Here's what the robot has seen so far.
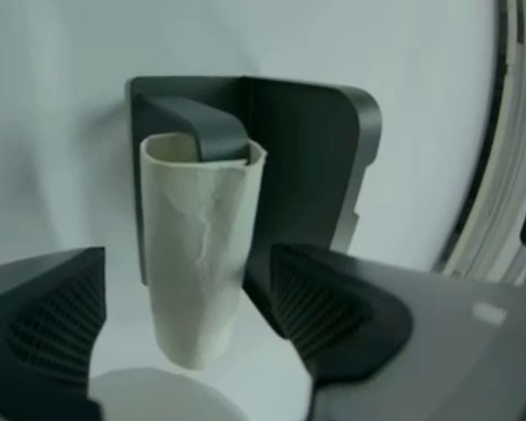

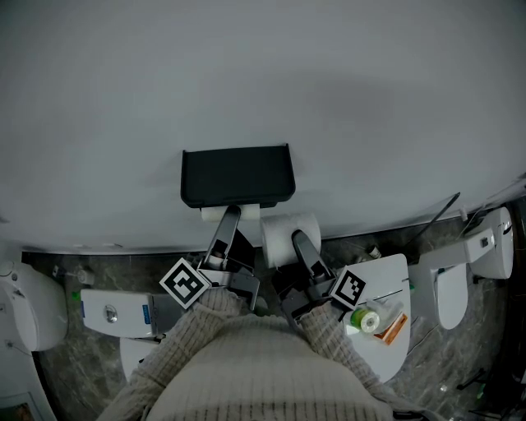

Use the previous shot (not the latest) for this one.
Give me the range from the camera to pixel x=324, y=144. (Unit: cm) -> about 11.7 centimetres
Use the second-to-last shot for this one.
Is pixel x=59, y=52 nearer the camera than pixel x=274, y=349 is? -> yep
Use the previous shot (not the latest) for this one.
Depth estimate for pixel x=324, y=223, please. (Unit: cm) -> about 13.1 centimetres
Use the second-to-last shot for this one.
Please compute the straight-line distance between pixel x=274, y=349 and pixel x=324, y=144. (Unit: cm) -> about 33.8 centimetres
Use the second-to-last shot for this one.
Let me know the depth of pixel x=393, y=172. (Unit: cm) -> about 31.5 centimetres
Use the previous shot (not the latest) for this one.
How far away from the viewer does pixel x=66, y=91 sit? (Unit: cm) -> about 8.8 centimetres
